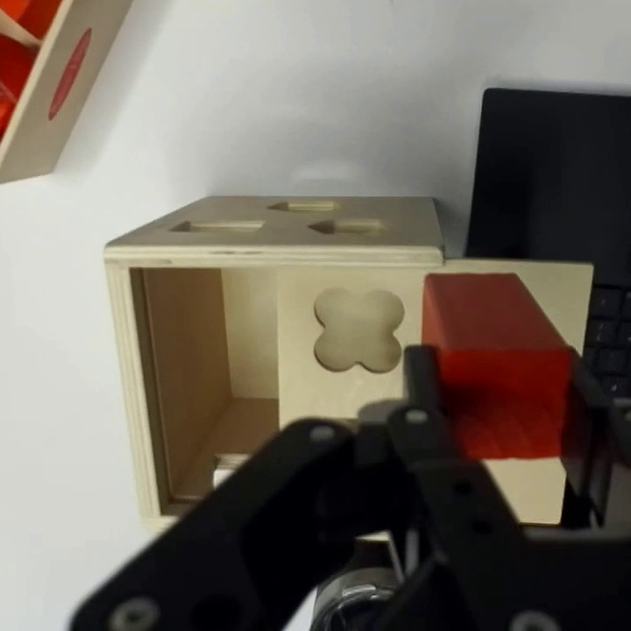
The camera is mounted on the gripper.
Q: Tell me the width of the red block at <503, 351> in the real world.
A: 31 millimetres
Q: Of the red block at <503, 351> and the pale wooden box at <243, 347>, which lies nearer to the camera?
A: The red block
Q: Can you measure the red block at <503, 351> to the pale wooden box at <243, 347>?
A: 293 millimetres
